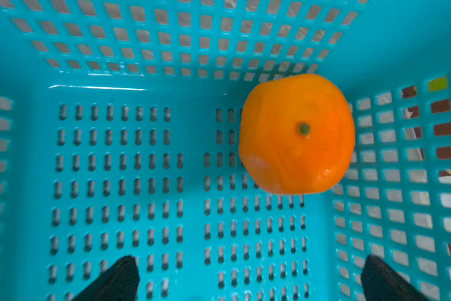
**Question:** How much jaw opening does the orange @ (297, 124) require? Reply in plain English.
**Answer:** Something like 2.7 in.

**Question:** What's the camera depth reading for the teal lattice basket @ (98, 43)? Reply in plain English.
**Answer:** About 4.9 in.

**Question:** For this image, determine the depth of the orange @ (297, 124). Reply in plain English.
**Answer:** About 5.1 in from the camera.

